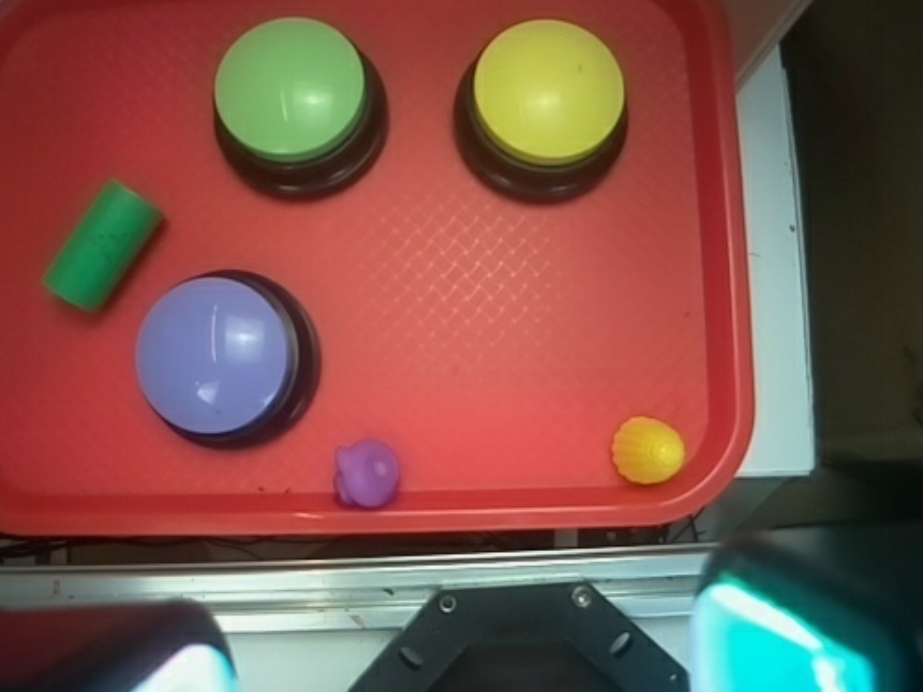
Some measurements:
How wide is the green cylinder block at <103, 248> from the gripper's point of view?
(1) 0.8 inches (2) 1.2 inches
2
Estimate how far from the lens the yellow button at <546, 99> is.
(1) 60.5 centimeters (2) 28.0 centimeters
2
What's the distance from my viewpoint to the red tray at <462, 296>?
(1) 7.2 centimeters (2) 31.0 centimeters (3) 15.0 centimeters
2
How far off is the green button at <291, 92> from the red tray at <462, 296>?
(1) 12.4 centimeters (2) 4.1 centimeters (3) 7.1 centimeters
1
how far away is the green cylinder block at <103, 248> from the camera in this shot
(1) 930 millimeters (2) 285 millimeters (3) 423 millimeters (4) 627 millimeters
2
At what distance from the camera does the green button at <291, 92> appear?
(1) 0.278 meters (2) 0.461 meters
1
